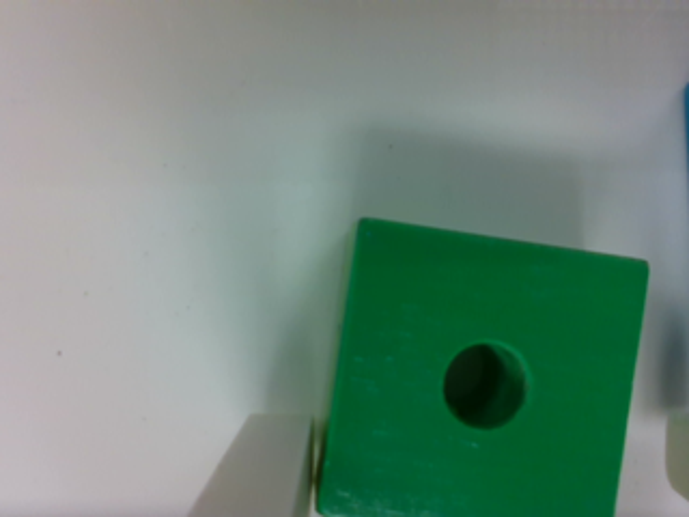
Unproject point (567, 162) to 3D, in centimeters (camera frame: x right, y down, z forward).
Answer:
(5.3, -2.2, 15.8)

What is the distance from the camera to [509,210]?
0.157 meters

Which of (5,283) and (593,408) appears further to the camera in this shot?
(5,283)

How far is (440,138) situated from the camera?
6.14 inches

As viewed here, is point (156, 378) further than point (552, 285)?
Yes

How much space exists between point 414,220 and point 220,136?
0.049 m

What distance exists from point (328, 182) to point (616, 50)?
0.249 feet

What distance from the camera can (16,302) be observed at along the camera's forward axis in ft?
0.491

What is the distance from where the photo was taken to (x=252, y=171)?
0.153 metres

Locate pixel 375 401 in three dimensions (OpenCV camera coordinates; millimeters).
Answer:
(6, 27, 125)

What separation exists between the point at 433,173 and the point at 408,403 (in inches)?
2.25

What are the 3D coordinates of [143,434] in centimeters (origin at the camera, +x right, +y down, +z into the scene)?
(-4.6, 4.0, 15.1)

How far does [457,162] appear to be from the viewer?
156 millimetres

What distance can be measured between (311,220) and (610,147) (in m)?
0.073

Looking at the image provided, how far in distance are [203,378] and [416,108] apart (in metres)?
0.080

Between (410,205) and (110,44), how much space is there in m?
0.078

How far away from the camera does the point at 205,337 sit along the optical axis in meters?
0.152

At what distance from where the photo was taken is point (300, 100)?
0.154 m

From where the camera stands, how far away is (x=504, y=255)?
127 millimetres

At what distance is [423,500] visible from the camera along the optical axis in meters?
0.125

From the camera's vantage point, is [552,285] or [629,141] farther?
[629,141]
